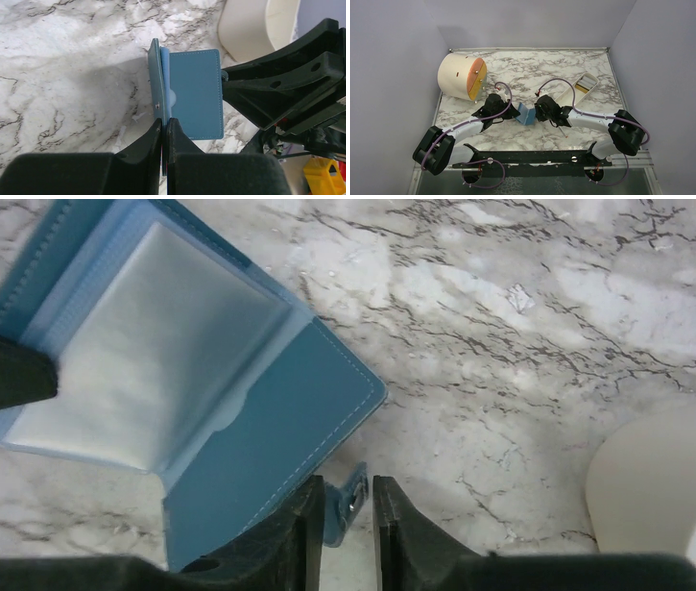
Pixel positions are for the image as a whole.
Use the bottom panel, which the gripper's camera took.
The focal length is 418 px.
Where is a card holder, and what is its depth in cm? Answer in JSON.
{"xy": [257, 458], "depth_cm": 14.6}
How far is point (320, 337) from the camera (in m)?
0.149
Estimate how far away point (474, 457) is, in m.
0.180
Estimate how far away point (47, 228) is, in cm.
11.0
